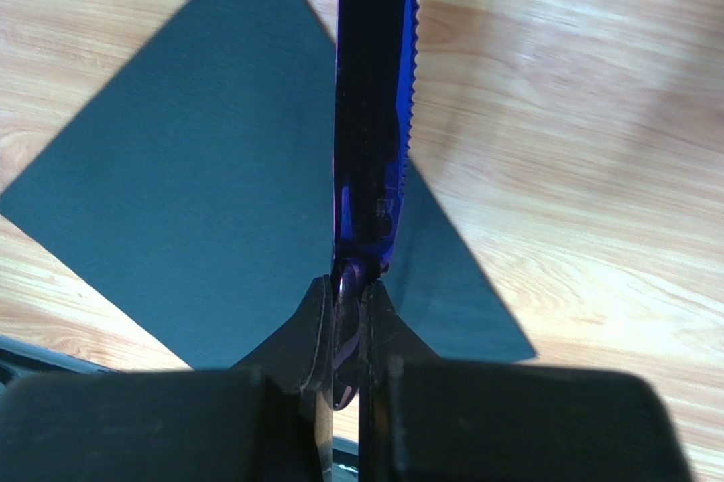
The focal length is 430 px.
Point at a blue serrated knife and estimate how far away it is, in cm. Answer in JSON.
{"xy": [375, 39], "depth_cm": 10.0}
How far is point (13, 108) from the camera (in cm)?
17.7
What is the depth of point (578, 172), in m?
0.142
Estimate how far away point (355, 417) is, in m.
0.275
